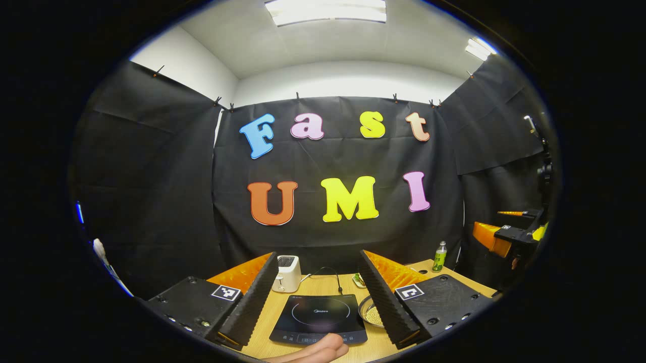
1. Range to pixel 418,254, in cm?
81.5
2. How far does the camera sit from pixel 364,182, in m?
0.976
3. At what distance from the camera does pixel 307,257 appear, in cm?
86.5
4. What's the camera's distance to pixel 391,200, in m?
0.946
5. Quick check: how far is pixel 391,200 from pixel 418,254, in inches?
18.2
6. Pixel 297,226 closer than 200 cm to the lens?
yes
